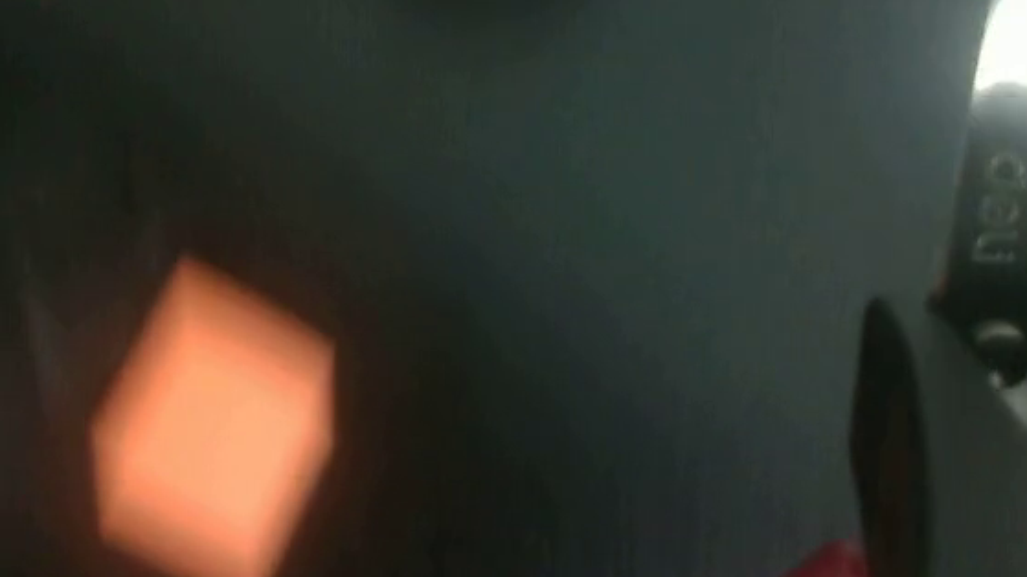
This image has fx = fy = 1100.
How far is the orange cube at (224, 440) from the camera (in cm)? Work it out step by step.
Actual size ≈ 5.0 cm
Edge pixels: (116, 382), (310, 486)
Apparent size = √((310 − 116)² + (486 − 382)²) = 220 px
Depth = focal length × actual size / apparent size = 1100 × 5.0 / 220 = 25.0 cm
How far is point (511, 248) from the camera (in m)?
0.29
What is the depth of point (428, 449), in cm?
26.9
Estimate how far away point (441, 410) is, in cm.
27.2
